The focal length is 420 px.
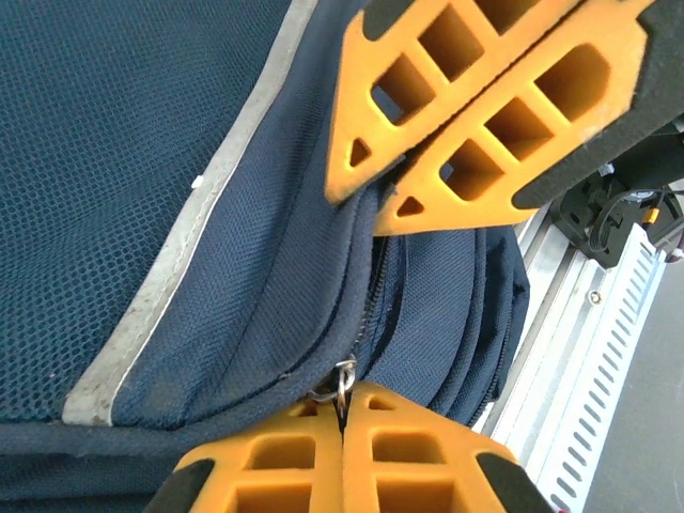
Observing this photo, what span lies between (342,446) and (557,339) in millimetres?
286

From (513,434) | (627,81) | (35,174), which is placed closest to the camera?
(627,81)

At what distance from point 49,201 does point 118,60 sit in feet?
0.141

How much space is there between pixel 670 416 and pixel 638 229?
0.158 m

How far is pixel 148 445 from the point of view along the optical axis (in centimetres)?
7.1

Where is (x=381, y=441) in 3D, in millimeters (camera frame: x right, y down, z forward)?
(7, 32, 71)

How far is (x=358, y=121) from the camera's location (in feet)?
0.239

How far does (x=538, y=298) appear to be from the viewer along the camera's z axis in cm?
30.4

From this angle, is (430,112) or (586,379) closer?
(430,112)

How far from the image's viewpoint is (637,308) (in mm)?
345

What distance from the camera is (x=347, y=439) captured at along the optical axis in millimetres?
68

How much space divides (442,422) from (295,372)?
27 millimetres

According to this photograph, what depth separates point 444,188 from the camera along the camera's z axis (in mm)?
75

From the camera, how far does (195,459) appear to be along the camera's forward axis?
6.4 centimetres

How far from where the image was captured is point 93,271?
80 mm

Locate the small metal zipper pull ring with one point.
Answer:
[343, 375]

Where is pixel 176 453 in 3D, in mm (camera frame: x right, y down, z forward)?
(-28, 34, 71)

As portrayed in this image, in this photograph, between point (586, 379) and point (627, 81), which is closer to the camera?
point (627, 81)
